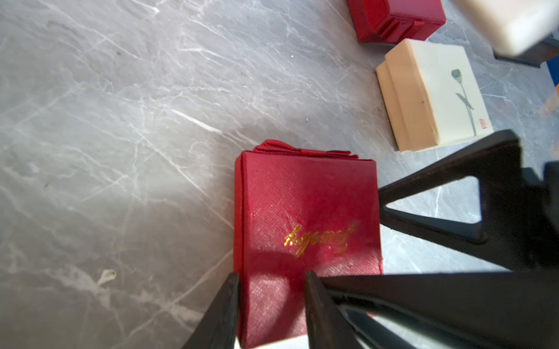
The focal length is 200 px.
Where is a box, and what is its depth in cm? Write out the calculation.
Location: (431, 95)
Edges: (417, 40), (447, 145)
Span in pixels = sqrt((447 - 417)^2 + (145 - 40)^2) = 109 px
Physical span: about 8.7 cm
Depth = focal length * physical span / span in pixels = 200 * 8.7 / 109 = 16.0 cm
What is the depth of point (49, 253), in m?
0.093
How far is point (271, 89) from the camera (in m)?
0.151
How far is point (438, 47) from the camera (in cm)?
17.7
